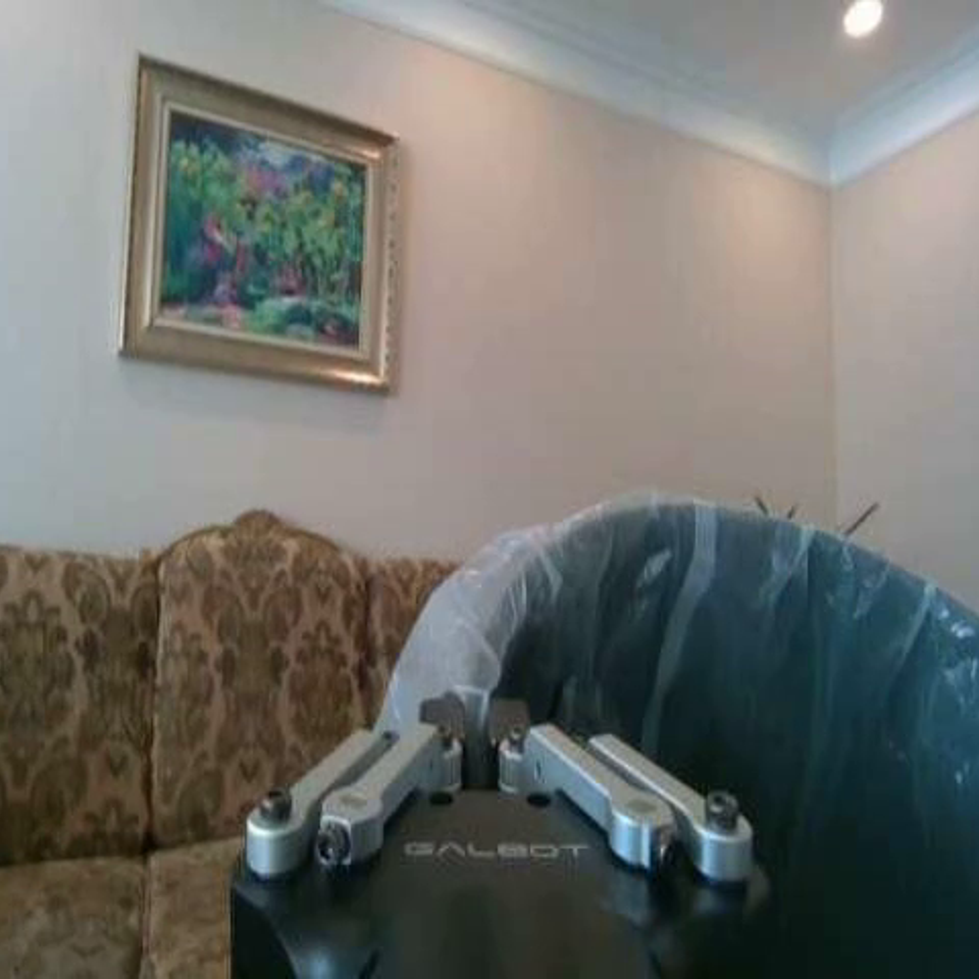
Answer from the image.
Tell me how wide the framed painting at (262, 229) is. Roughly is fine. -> 80 cm
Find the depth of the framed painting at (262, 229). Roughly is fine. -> 200 cm
